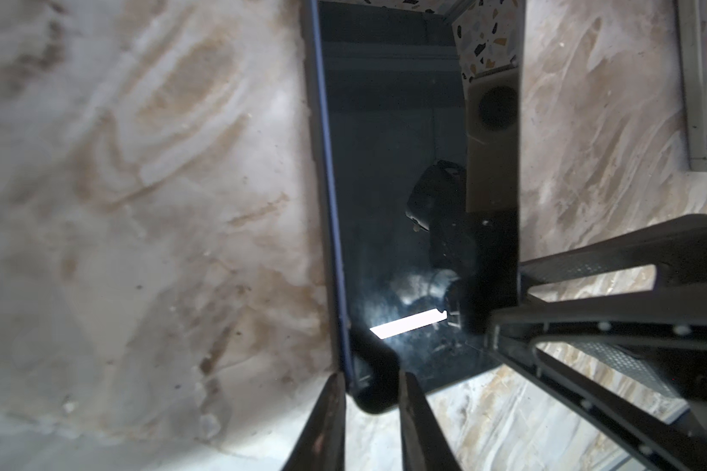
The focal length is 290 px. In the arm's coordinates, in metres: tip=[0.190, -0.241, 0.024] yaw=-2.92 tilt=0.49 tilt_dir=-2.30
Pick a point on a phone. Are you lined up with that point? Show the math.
Phone: at (391, 136)
Going straight down, the gripper lands at: (356, 369)
Offset right in the image ≈ 0.014 m
Offset up in the image ≈ 0.078 m
Image right, in the arm's axes = (cos(yaw), sin(yaw)) = (cos(-2.92), sin(-2.92)) = (-0.976, -0.220)
Image up, in the arm's axes = (-sin(yaw), cos(yaw)) = (0.220, -0.976)
Move = offset right × image right + offset up × image up = 0.014 × (-0.976, -0.220) + 0.078 × (0.220, -0.976) = (0.003, -0.079) m
Goal = tip + move = (0.190, -0.241) + (0.003, -0.079) = (0.193, -0.320) m
Distance to move = √(0.003² + (-0.079)²) = 0.079 m
Lined up (within 0.02 m)? 0.079 ≥ 0.02, so no
